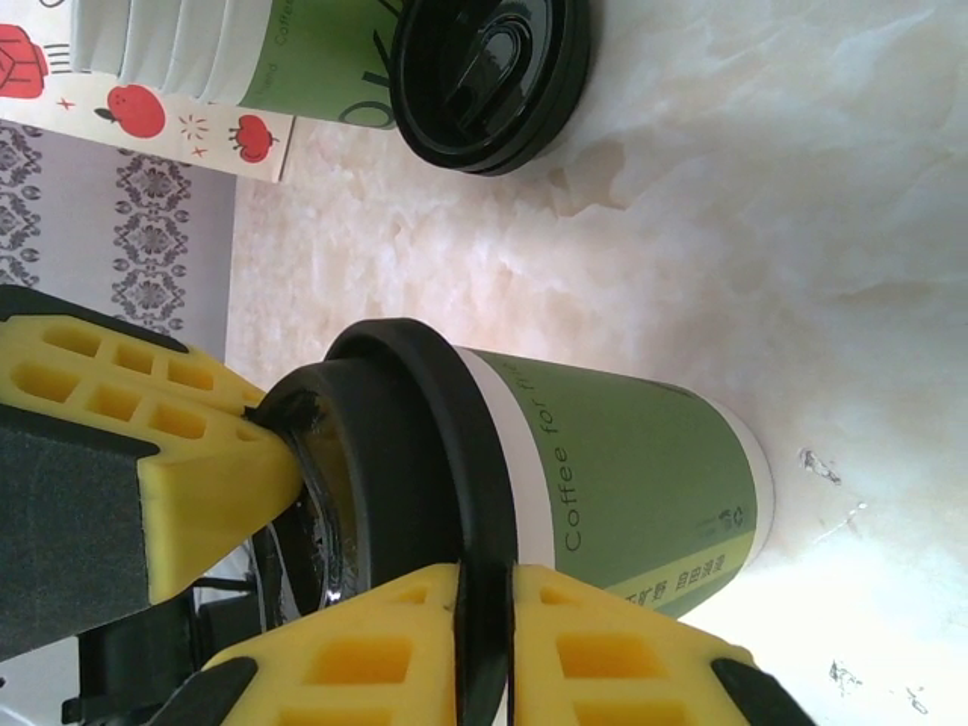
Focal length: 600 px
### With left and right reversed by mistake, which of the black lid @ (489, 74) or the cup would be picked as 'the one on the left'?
The black lid.

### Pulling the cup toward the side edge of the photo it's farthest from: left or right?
Right.

